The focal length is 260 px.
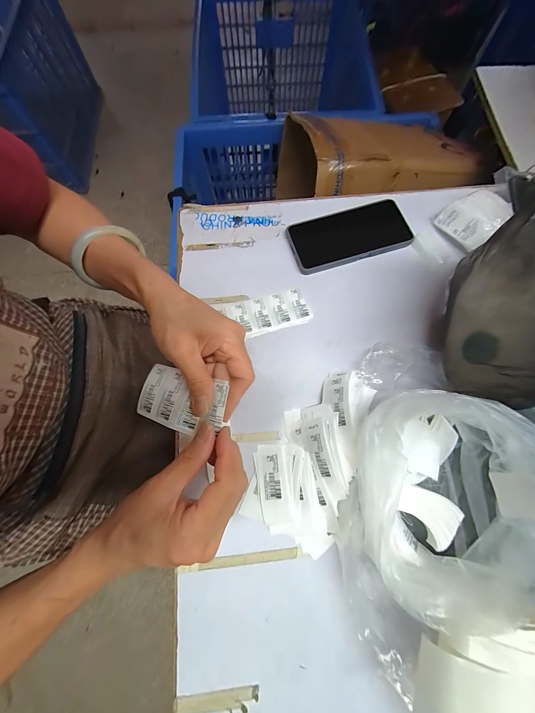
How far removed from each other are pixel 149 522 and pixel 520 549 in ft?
0.855

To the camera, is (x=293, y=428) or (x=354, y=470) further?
(x=293, y=428)

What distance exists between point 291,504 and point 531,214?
12.76 inches

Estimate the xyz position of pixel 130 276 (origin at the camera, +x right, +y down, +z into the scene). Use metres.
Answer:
(-0.122, -0.072, 0.232)

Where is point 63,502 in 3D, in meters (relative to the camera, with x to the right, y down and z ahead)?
(-0.214, 0.153, 0.278)

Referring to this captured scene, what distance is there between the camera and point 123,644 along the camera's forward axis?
881mm

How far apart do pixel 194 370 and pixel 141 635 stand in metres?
1.209

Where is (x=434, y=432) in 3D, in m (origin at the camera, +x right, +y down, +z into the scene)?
(0.166, 0.075, 0.256)

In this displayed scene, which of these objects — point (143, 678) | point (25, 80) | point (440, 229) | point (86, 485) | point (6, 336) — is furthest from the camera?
point (25, 80)

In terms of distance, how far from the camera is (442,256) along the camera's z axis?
356mm

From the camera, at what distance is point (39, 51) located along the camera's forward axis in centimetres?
129.5

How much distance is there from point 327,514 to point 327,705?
0.507ft

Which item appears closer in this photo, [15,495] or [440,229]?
[15,495]

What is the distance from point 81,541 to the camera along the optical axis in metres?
0.191

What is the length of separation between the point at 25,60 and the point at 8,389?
2.164 metres

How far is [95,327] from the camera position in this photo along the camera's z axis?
34.1 centimetres

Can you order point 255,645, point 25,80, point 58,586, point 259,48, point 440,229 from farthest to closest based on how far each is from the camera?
point 25,80
point 259,48
point 440,229
point 255,645
point 58,586

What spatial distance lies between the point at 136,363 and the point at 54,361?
0.112 meters

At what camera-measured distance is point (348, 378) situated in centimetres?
29.4

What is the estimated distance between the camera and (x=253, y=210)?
1.272 ft

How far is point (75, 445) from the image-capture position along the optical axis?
0.918 ft

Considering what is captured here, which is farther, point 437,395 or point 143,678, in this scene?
point 143,678

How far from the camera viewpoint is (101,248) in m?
0.243
